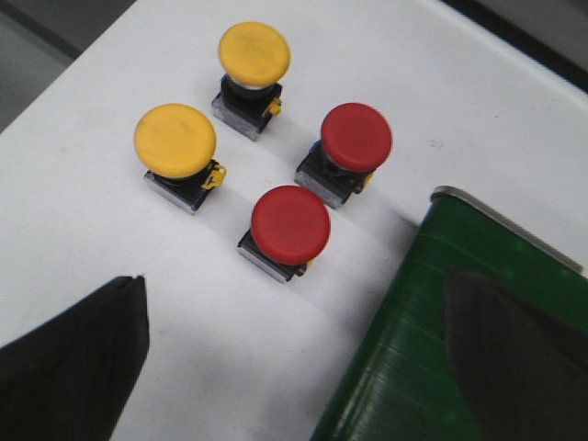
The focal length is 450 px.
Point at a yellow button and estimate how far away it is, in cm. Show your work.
Location: (175, 133)
Opposite edges: (134, 141), (215, 141)
Size in pixels = 215 − 134 = 81 px
Physical size ≈ 3.7 cm
Depth = focal length × physical size / size in pixels = 450 × 3.7 / 81 = 20.6 cm
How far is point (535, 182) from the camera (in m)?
0.328
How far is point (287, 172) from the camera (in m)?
0.299
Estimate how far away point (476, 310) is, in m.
0.096
